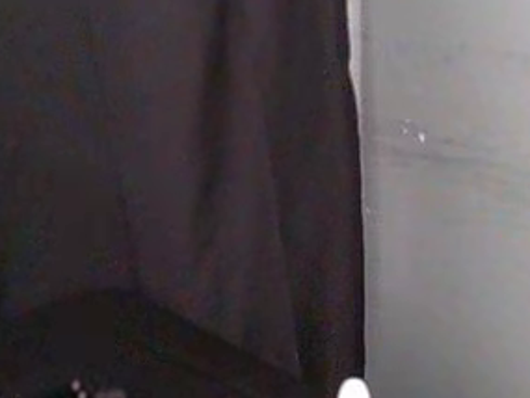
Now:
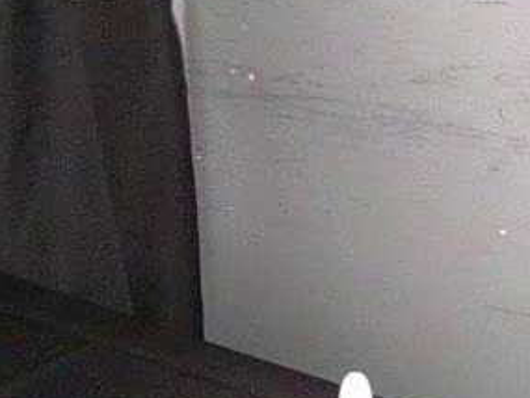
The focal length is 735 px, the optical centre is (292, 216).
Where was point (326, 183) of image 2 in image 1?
[492, 247]
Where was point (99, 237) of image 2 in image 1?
[271, 281]
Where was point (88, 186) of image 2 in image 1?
[263, 234]
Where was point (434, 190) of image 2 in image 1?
out of view
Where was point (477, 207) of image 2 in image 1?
out of view
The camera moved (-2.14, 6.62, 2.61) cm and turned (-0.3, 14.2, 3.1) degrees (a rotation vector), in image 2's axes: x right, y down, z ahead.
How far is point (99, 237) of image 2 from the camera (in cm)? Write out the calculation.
In image 1: (271, 281)
Lens distortion: small
Without the rotation = (271, 281) rotated by (0.3, -14.2, -3.1) degrees = (87, 286)
Shift in y = 286 - 237 = 49 px
Pixels from centre = 286 - 216 = 70 px
Depth = (focal length * move down - pixels from centre * move ahead) / shift = (735 * 6.62 - 70 * 2.61) / 49 = (4865.7 - 182.7) / 49 = 4683 / 49 = 95.6 cm
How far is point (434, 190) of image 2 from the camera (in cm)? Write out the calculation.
In image 1: out of view, so can't triangulate
Depth: about 80.9 cm
